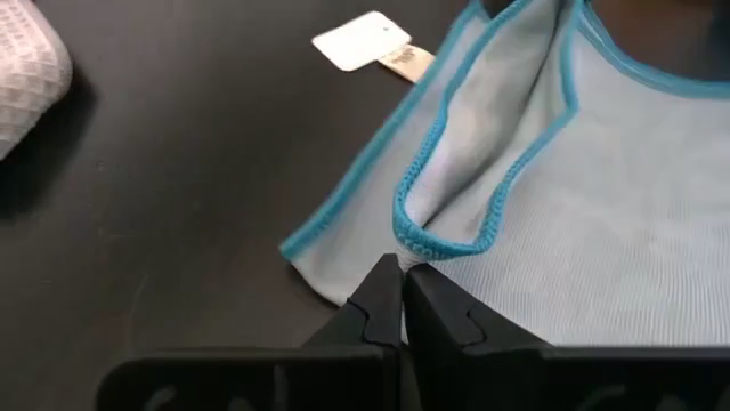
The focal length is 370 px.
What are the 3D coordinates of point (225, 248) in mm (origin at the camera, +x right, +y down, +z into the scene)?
(-56, 16, 146)

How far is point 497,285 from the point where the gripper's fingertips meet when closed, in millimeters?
48

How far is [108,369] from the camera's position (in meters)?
0.120

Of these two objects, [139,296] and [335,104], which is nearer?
[139,296]

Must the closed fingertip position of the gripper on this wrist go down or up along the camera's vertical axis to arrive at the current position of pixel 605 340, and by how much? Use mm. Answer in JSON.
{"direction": "down", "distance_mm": 29}

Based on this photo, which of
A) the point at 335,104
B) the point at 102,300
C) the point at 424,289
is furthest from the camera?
the point at 335,104

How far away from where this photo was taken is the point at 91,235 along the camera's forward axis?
144mm

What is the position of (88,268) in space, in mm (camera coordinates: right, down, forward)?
(-105, 23, 137)

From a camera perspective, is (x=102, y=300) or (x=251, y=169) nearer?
(x=102, y=300)

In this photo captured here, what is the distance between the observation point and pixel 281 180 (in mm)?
165

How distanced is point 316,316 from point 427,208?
5.8cm

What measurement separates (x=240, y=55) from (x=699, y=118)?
0.245 metres

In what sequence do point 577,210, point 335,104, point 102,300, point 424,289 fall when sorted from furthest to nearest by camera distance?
1. point 335,104
2. point 577,210
3. point 102,300
4. point 424,289

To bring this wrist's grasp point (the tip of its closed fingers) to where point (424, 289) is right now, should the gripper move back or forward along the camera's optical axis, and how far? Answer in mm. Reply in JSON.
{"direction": "back", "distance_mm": 29}

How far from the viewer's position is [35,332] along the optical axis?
0.124 metres

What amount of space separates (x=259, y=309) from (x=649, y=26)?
0.293 metres

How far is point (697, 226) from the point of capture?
15.6cm

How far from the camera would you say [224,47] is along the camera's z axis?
0.691 feet

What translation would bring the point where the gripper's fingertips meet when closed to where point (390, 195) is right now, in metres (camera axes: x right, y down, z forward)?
(-0.001, -0.024, 0.043)

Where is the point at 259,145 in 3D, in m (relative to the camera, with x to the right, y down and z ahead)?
(-0.051, -0.030, 0.174)

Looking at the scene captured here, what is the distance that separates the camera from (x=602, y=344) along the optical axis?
13.0 cm

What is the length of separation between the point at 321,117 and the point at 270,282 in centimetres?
8.9

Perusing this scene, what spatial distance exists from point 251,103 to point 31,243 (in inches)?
4.27

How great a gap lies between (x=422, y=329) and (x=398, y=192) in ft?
0.232

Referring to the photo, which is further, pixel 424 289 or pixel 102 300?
pixel 102 300

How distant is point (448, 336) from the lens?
0.063 m

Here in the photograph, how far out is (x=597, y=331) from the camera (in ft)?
0.437
